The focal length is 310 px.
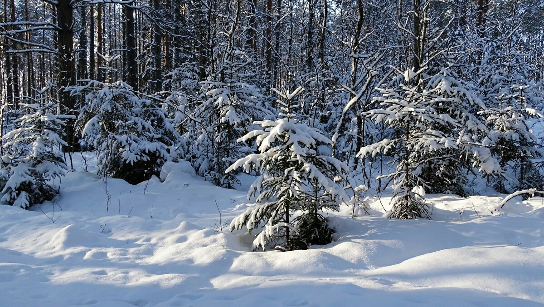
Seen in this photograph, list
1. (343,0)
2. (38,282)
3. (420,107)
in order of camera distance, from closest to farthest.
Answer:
(38,282), (420,107), (343,0)

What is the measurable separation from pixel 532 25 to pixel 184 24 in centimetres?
2380

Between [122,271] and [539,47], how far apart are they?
29.6m

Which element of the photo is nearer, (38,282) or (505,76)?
(38,282)

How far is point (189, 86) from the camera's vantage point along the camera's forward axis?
1265 cm

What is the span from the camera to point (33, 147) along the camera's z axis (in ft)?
21.2

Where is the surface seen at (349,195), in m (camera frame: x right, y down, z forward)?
(1.71, 0.91, 6.90)

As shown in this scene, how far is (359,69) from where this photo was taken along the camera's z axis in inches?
493

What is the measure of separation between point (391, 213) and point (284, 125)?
2.45m

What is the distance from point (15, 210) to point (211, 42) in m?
5.77

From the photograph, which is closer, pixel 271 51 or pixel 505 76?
pixel 505 76

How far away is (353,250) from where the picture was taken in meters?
3.81

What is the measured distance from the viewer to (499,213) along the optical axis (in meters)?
4.74

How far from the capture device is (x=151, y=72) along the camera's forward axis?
1652cm

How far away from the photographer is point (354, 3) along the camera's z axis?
11.2 metres

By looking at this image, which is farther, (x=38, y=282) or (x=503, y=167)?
(x=503, y=167)

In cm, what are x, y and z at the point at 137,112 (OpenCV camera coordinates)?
(-350, -106, 815)

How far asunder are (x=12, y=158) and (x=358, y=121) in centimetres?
746

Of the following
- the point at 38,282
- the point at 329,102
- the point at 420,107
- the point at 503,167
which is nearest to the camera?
the point at 38,282

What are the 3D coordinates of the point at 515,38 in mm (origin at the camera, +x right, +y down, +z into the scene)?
(9939, -4678, 12789)

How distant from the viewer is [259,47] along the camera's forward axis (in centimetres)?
1753

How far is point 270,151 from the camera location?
397 centimetres

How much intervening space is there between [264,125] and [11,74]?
1141 cm
